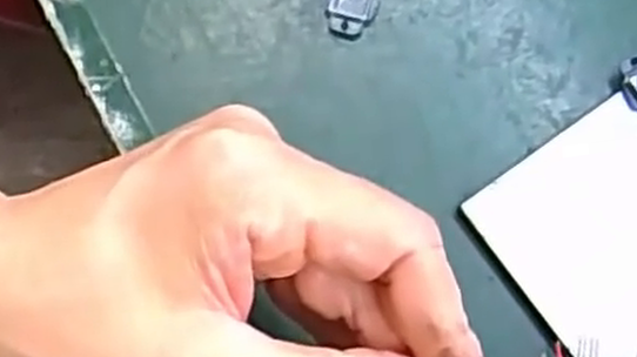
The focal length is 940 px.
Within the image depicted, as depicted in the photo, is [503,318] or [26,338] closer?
[26,338]

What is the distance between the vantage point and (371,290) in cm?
21.8

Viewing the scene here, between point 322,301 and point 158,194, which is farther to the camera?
point 322,301

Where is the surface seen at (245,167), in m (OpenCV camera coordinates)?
(-0.015, -0.002, 0.199)

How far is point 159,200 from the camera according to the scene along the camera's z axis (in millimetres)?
201

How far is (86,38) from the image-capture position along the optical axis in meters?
0.315

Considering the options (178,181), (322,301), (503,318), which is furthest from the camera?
(503,318)

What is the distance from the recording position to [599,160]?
29.5cm

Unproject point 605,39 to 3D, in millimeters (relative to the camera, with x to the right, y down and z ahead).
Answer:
(94, -46, 306)

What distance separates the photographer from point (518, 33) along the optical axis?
309mm

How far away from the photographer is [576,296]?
0.930 ft

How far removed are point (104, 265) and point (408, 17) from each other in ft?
0.500

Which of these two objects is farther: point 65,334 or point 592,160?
point 592,160

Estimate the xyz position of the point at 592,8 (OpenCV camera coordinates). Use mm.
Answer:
(91, -56, 310)

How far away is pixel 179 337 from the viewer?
0.667 ft

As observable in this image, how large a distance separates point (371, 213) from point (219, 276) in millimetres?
36

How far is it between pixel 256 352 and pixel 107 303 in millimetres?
33

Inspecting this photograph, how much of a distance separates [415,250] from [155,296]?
0.057 meters

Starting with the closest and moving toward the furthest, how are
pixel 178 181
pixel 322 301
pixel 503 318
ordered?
pixel 178 181 → pixel 322 301 → pixel 503 318

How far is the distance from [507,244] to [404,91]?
6.1 centimetres

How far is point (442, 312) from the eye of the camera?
20.9 cm

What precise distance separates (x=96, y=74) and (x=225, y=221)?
5.21 inches

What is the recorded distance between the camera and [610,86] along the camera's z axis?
30.0 centimetres
